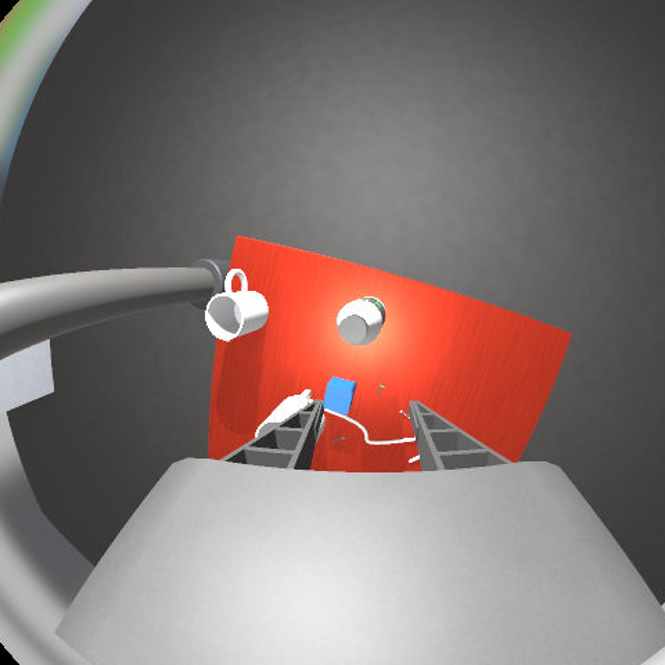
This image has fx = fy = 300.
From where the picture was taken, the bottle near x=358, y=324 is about 31.9 centimeters away.
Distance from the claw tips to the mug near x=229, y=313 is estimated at 40.7 centimeters.
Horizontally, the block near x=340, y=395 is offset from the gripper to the left.
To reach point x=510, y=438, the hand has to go right.
